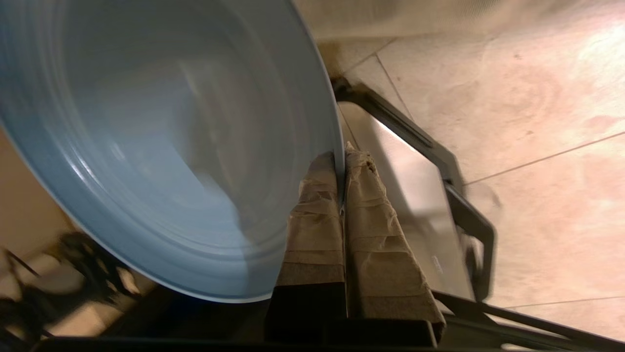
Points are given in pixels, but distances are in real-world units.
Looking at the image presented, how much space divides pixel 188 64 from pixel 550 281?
0.866 m

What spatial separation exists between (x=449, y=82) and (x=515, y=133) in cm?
16.1

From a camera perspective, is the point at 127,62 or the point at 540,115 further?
the point at 540,115

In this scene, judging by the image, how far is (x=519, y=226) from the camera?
68.1cm

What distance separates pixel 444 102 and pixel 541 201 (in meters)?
0.282

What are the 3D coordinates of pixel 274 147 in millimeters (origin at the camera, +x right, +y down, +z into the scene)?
(-20, -15, 165)

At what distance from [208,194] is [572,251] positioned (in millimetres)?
778

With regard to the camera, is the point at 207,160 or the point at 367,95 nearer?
the point at 207,160

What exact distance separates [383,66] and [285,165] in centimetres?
57.9

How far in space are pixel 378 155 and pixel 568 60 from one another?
38.1 cm

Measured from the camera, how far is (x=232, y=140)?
17.6 centimetres

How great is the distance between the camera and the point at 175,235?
0.196 metres

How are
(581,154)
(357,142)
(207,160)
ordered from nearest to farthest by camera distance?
1. (207,160)
2. (357,142)
3. (581,154)

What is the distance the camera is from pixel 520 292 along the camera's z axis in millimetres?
751

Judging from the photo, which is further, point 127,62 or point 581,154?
point 581,154

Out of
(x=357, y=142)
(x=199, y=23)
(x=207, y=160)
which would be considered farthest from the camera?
(x=357, y=142)

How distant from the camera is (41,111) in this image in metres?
0.163

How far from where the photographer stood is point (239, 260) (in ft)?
0.621

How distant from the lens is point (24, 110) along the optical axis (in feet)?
0.518

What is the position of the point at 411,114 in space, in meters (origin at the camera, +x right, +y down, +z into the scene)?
(0.213, -0.134, 0.686)

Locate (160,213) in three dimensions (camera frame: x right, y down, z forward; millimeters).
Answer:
(-95, 23, 196)

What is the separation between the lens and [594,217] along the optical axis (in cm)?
61.0

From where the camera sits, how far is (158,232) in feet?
0.640
